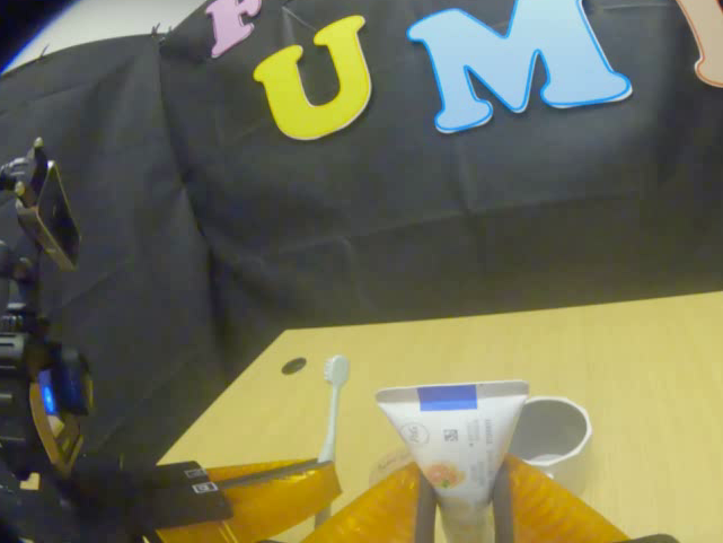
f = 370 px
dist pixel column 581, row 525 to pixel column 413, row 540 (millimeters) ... 49
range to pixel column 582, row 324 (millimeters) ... 444
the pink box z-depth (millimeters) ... not visible
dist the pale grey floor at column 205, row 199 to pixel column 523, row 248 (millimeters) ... not in the image
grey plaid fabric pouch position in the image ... not in the image
